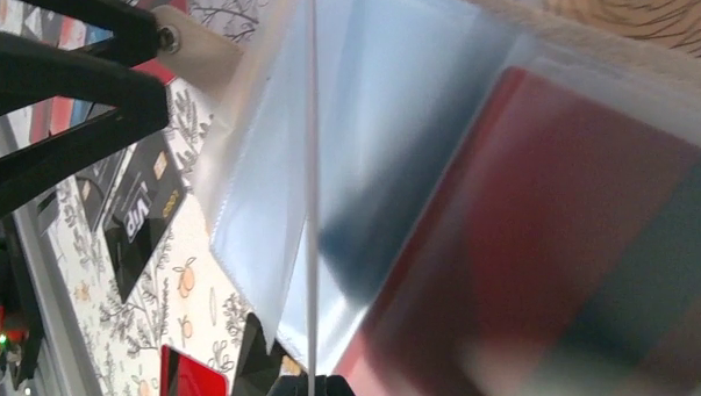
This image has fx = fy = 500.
closer one? pixel 145,187 / pixel 406,369 Answer: pixel 406,369
Which object has the greater depth, pixel 163,110 or pixel 586,50? Answer: pixel 163,110
How much distance separates the camera from pixel 626,282, in centimeters? No need to be exact. Leave out the unit. Answer: 8
I need to know which of pixel 693,366 and pixel 424,351 is farther from the camera. Answer: pixel 424,351
Please estimate how far pixel 163,110 lies from pixel 586,50. Answer in centimeters. No need to be exact. Leave out the unit. Answer: 11
how far between pixel 406,369 and pixel 693,366
Answer in centimeters. No need to be exact. Leave out the unit. Answer: 5
Any idea how far pixel 626,282 is from pixel 145,187, in centimeters? No need to be exact. Leave out the unit. Answer: 20
